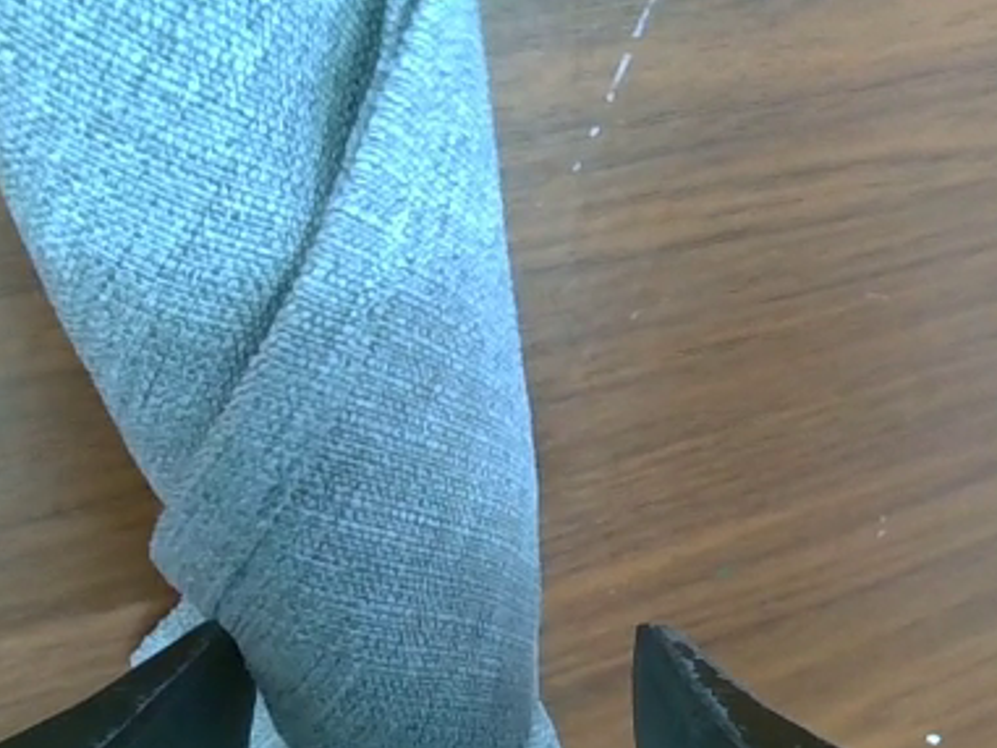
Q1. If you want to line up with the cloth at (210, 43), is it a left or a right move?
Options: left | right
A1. left

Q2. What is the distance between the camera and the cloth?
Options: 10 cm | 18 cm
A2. 10 cm

